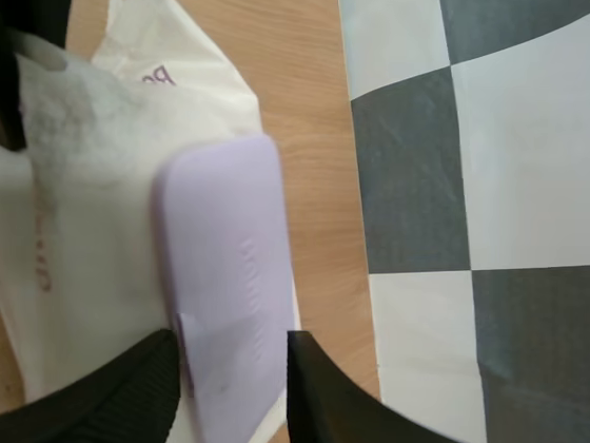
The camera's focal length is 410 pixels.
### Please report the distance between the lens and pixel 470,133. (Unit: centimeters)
The depth is 30.6 cm.

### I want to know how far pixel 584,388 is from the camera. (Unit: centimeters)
23.5 cm, roughly.

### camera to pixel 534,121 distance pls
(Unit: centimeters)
That's 27.3 cm.

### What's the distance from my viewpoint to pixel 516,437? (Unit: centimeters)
Roughly 27.0 cm.

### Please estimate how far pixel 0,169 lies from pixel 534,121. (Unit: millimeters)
It's about 293 mm.

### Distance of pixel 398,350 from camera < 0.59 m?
Yes.

